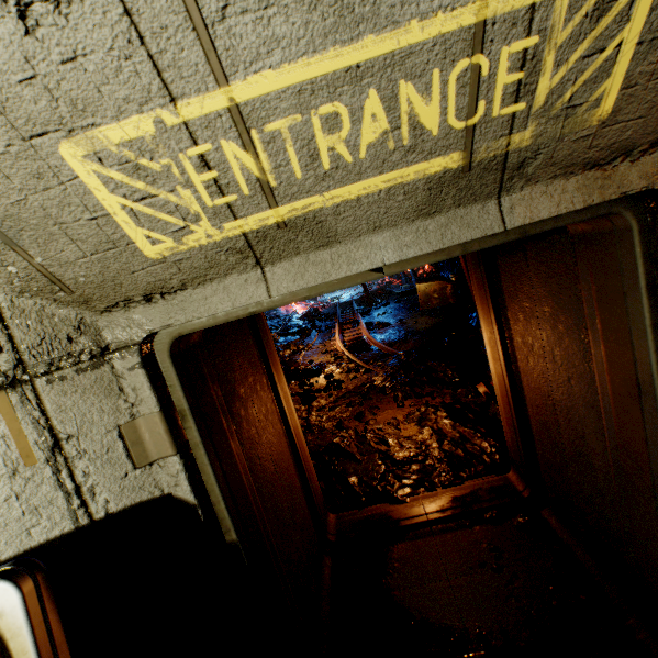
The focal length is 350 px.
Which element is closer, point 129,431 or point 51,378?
point 51,378

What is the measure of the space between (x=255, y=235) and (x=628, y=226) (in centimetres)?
139

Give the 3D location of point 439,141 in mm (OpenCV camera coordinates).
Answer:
(319, -540, 1010)

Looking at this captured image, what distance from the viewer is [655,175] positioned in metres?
1.18

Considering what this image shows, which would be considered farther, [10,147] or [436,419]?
[436,419]

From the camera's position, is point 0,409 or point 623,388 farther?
point 623,388

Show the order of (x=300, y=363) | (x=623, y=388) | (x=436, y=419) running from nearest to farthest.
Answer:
1. (x=623, y=388)
2. (x=436, y=419)
3. (x=300, y=363)

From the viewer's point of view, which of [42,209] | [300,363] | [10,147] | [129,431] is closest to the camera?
[10,147]

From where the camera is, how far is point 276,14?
2.42 ft

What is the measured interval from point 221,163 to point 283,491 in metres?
2.30

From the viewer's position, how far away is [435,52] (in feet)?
2.76

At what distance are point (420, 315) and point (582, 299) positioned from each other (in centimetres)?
985

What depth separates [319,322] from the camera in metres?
16.4

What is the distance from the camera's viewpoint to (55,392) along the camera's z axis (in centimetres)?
123

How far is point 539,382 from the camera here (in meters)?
2.50

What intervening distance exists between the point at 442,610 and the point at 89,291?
2893mm

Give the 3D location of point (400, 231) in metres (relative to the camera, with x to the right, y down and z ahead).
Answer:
(0.25, -0.34, 1.23)

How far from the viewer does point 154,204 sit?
1011mm

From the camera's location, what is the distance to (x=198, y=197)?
3.33ft

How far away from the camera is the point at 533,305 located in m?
2.29

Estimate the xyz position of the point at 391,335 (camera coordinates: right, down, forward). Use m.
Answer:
(1.76, 0.19, 9.92)

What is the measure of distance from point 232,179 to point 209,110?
0.18m

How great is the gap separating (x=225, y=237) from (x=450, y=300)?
37.8 feet
